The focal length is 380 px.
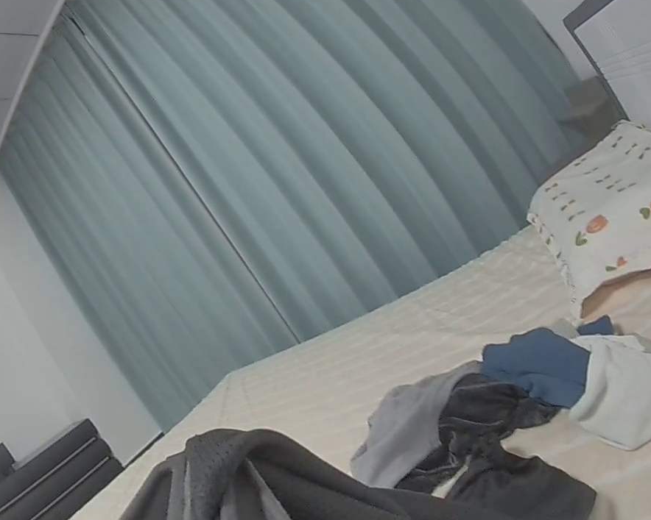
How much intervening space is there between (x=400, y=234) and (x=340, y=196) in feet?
1.033

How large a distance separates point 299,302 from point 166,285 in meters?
0.886

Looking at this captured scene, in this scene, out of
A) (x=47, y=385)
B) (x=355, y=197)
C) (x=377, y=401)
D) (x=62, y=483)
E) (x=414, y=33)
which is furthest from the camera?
(x=47, y=385)

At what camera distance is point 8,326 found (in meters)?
2.315

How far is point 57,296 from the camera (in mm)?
2509

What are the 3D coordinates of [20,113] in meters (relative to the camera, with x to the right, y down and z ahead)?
(-2.258, -1.188, 2.188)

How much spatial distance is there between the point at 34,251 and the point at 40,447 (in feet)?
5.295

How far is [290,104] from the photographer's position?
168.0 cm

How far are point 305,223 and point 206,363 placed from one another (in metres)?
1.182

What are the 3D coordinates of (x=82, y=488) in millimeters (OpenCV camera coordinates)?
(-1578, 1646, 2035)

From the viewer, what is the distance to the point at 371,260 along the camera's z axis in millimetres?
1807

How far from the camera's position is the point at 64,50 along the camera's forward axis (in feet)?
6.214

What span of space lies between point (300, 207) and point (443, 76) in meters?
0.841

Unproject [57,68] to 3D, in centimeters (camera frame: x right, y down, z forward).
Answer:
(-170.0, -133.8, 195.8)

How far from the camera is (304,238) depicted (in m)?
1.869

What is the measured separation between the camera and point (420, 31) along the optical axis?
1.446 meters

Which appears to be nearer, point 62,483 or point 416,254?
point 416,254

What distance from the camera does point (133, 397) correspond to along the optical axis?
2.708m

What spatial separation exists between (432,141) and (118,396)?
277.0 centimetres

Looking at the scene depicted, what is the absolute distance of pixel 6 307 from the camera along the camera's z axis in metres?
2.268

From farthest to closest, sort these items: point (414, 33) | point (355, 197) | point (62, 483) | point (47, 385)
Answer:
point (47, 385) > point (62, 483) > point (355, 197) > point (414, 33)

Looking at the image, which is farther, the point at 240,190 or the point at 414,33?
the point at 240,190

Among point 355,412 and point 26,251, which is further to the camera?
point 26,251
